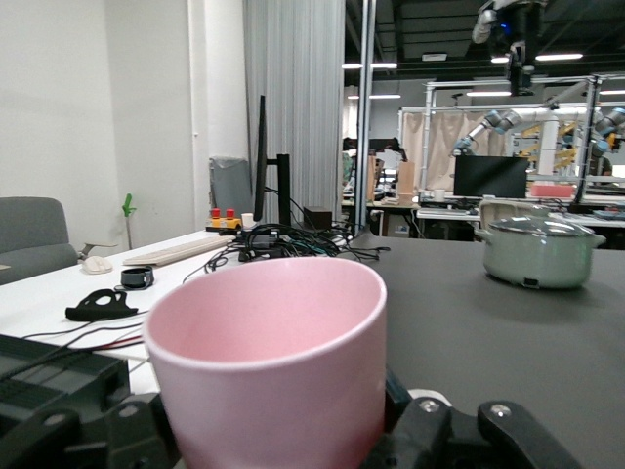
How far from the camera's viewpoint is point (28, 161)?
6.605 feet

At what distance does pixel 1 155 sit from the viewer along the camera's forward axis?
1883 millimetres

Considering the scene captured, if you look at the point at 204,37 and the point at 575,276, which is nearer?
the point at 575,276

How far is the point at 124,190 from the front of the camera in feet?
8.61

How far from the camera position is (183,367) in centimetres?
8.6

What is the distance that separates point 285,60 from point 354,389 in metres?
2.92

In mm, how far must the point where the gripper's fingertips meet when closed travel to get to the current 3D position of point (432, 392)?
380

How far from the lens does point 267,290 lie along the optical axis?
0.481ft

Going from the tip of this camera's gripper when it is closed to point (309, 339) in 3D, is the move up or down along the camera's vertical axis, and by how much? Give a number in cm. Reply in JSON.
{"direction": "up", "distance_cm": 2.3}

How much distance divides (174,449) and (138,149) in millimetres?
2765

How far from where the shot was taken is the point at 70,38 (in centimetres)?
221.9

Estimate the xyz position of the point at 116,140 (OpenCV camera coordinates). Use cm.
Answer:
(-136.5, -67.5, 257.8)

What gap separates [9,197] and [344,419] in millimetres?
2259

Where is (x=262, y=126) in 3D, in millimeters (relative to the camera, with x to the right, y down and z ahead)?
(-138, -288, 973)

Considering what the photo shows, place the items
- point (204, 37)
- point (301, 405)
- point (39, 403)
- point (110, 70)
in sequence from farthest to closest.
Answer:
point (110, 70) > point (204, 37) > point (39, 403) > point (301, 405)

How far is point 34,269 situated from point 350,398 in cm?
215.3

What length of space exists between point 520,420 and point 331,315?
67mm

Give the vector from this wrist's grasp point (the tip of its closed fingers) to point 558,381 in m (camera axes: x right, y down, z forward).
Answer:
(0.342, 0.133, 0.348)

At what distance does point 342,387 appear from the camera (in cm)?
9.1

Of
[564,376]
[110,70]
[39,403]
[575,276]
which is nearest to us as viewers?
[39,403]

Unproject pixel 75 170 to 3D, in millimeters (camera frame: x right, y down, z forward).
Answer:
(-1467, -416, 2294)

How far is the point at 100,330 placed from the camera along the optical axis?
2.182 ft

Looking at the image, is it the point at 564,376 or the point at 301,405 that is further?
the point at 564,376

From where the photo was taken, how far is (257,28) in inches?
106.66

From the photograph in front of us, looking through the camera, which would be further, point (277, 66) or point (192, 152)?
point (277, 66)

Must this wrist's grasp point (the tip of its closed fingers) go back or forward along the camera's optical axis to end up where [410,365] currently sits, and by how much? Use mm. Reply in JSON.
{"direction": "forward", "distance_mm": 386}

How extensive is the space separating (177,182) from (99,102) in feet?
2.34
